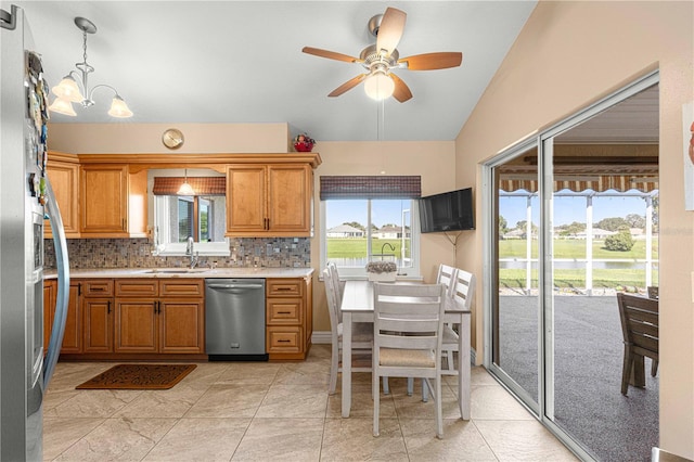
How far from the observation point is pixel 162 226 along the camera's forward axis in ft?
14.6

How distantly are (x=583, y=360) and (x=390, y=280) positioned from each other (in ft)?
6.26

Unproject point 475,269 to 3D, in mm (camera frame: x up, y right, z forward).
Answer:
(-396, 1322, 3695)

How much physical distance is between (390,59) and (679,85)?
1490mm

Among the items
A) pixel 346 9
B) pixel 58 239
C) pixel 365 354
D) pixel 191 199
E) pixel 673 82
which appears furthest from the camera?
pixel 191 199

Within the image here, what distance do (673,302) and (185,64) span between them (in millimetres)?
3743

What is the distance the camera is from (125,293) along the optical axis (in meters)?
3.69

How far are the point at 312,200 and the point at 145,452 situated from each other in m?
2.86

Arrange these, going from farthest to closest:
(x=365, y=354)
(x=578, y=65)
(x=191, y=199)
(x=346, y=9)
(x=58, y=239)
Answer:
1. (x=191, y=199)
2. (x=365, y=354)
3. (x=346, y=9)
4. (x=578, y=65)
5. (x=58, y=239)

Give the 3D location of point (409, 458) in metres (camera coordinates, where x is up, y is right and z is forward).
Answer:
(-1.36, 0.37, 2.15)

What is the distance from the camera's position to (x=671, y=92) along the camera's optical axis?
1.50 m

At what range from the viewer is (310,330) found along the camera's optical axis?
4.30m

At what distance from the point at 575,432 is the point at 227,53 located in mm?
3855

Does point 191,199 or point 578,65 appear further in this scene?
point 191,199

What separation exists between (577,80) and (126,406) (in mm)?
3864

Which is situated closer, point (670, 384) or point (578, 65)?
point (670, 384)

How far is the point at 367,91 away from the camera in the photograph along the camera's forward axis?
2.36 metres

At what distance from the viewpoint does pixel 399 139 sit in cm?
440

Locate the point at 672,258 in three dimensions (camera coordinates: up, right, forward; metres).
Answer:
(-0.12, 1.37, 1.51)

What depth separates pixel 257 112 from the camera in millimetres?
3918

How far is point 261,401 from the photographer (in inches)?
113

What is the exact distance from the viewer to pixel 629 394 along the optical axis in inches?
76.6

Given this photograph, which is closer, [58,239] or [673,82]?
[58,239]
